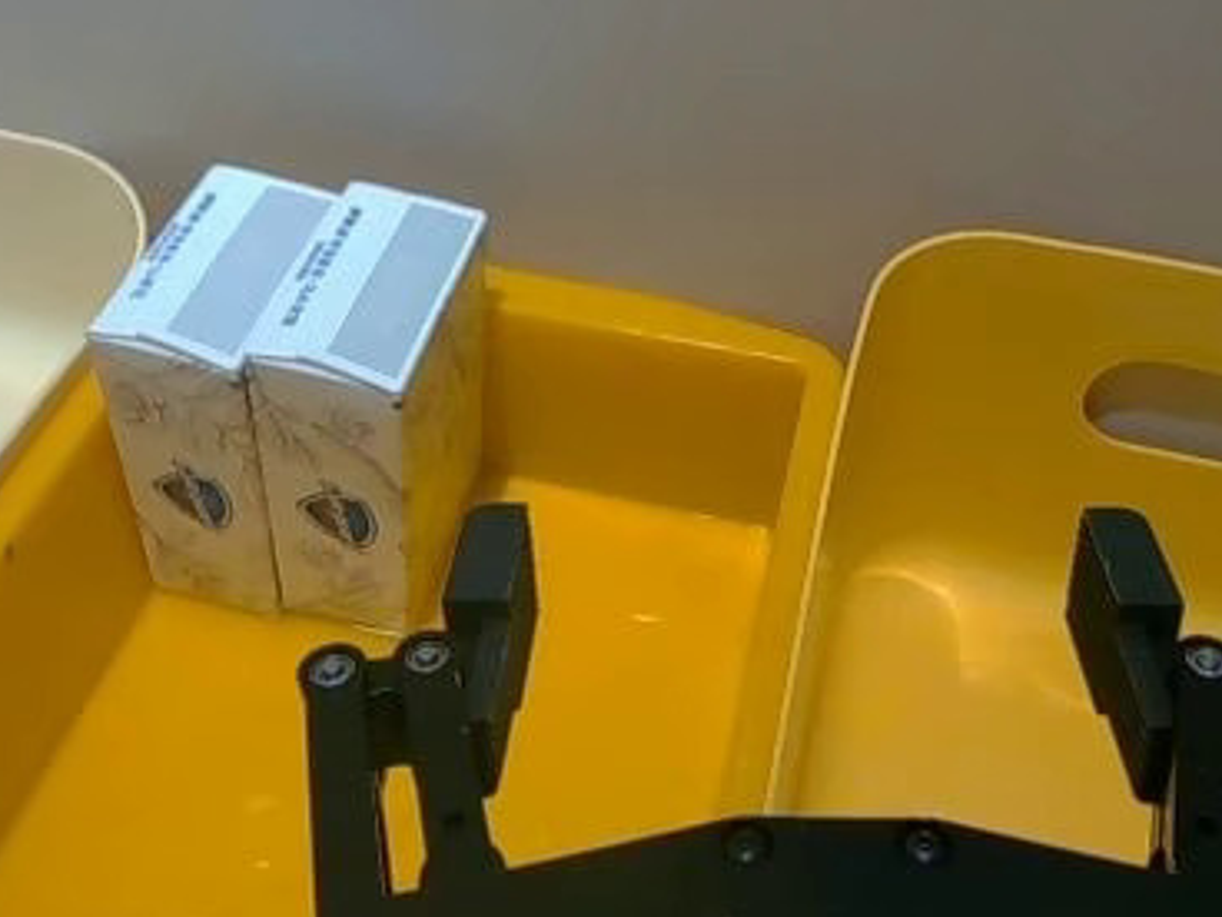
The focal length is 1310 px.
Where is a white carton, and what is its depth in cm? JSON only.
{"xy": [171, 337], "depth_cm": 27.6}
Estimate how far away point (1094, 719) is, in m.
0.34
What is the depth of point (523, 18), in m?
0.30
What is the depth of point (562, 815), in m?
0.31
